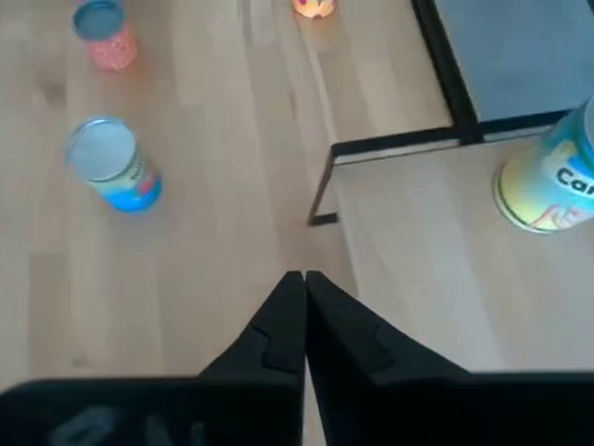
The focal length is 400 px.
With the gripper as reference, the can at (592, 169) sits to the right.
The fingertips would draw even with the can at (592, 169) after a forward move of 126 millimeters.
